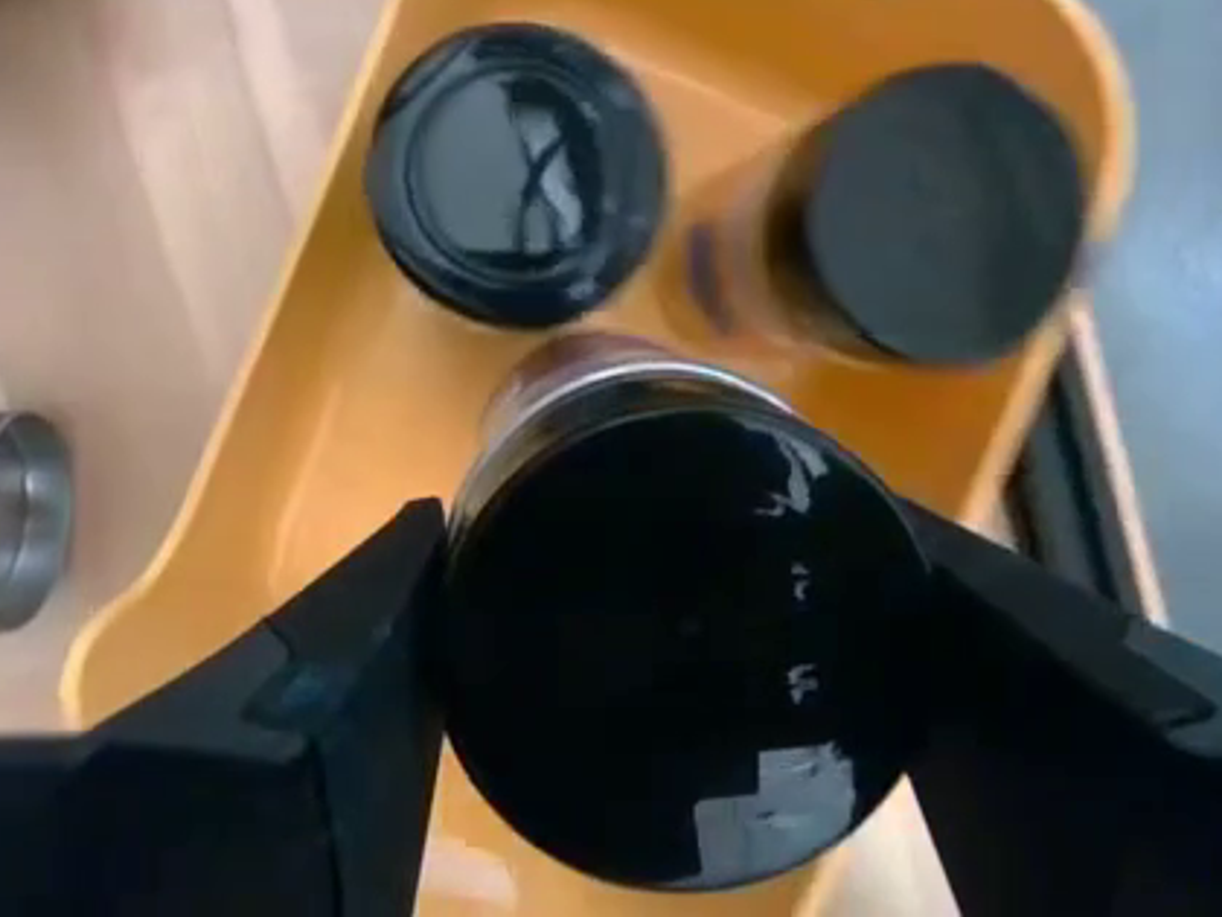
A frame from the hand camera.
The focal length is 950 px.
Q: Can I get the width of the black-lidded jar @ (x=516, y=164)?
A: Best guess: 44 millimeters.
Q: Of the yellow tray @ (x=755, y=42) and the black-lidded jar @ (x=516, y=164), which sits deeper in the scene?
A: The yellow tray, it's more distant.
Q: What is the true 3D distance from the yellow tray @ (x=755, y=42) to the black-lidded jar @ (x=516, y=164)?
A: ~114 millimeters
